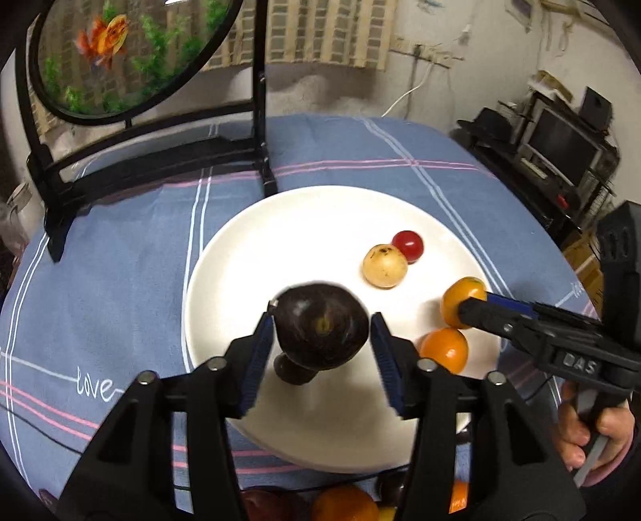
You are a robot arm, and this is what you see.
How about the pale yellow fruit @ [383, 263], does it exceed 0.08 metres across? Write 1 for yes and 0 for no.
0
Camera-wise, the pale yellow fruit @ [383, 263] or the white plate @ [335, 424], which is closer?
The white plate
